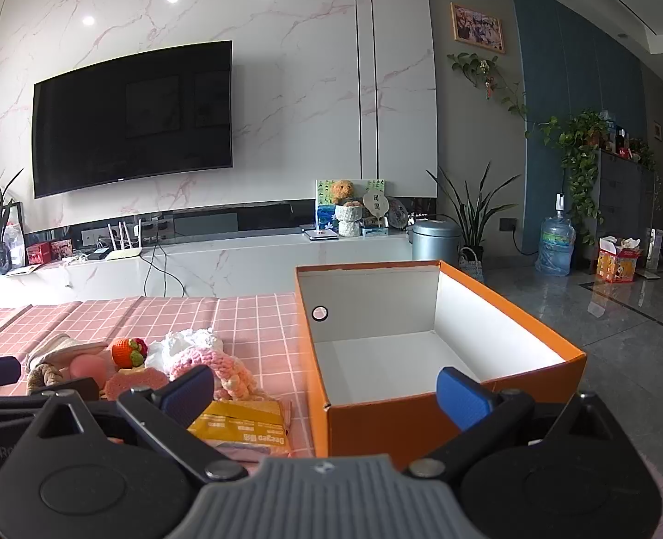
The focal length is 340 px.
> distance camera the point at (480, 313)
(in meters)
roughly 0.39 m
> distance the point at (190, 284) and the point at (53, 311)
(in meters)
roughly 1.01 m
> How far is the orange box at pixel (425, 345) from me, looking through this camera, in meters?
roughly 0.48 m
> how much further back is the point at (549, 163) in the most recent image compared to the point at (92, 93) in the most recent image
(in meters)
roughly 0.79 m
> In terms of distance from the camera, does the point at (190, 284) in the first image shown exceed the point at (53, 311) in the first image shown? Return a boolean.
true
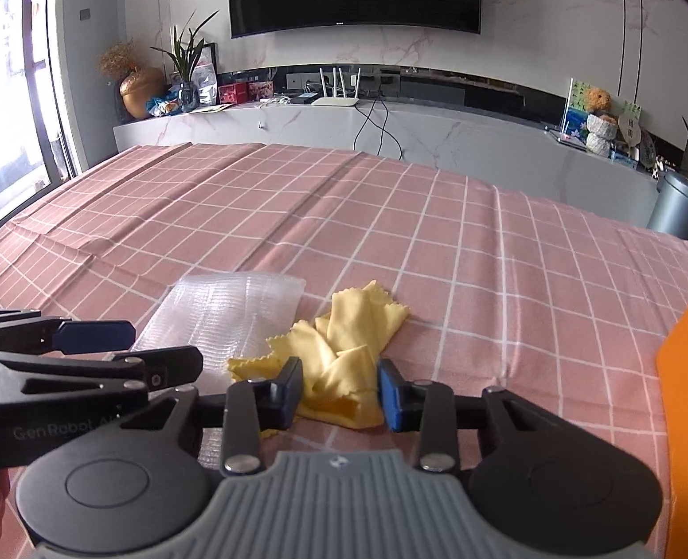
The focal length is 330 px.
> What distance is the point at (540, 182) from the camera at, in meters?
roughly 1.17 m
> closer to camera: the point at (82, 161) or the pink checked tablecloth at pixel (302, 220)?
the pink checked tablecloth at pixel (302, 220)
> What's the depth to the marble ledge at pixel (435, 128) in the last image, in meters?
roughly 1.22 m
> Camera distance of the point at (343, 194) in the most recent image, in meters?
roughly 0.34 m
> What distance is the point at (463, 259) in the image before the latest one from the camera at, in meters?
roughly 1.82 m
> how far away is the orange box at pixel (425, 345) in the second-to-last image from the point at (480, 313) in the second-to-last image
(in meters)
roughly 0.12 m
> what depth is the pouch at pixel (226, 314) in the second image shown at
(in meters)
roughly 0.20 m
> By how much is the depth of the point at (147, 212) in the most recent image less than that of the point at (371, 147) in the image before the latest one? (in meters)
1.57 m
